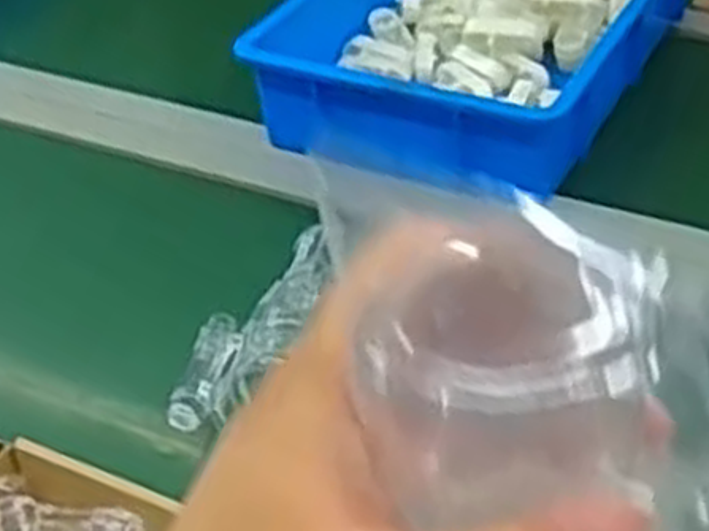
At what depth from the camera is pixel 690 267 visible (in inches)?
34.28

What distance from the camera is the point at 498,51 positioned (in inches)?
41.61

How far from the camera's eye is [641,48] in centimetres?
102.8

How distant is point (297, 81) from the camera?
37.36 inches

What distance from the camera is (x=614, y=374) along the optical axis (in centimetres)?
21.3

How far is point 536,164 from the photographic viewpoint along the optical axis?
92.6 cm

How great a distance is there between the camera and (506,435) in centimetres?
27.4

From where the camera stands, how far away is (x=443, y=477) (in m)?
0.27

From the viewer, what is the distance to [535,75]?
1029mm
